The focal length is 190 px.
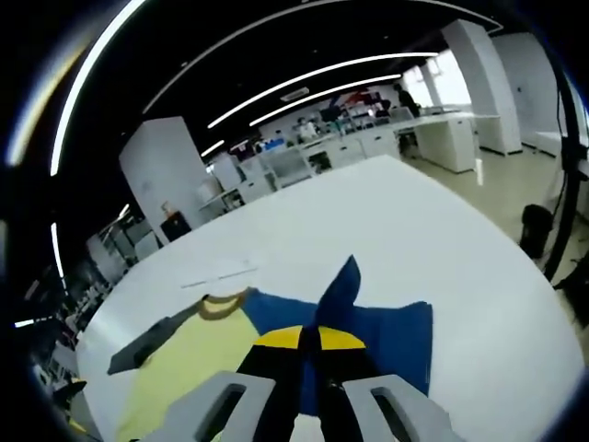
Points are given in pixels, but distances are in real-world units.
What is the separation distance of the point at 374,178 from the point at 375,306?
18.13 inches

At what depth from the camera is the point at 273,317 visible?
25.4 centimetres

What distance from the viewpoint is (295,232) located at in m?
0.46

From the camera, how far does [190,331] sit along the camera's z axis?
0.28 metres

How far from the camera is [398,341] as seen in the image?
0.494 ft

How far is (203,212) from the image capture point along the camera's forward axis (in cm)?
278.0

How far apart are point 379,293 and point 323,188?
0.50 m

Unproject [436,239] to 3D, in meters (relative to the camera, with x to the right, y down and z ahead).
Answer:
(0.194, 0.005, 0.242)

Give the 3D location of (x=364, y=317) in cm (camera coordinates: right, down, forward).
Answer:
(6.4, 8.6, 18.9)

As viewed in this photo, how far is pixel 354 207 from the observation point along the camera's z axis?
0.44 metres

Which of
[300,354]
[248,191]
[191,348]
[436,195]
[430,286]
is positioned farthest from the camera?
[248,191]

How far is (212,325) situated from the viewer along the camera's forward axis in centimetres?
27.5

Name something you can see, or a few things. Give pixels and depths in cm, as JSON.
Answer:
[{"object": "blue sleeve", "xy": [386, 336], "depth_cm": 15.9}]

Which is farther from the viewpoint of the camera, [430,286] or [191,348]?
[191,348]

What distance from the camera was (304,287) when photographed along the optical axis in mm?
290

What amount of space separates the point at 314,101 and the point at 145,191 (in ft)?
15.81

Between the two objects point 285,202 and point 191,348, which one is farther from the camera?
point 285,202

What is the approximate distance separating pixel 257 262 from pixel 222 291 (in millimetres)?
99
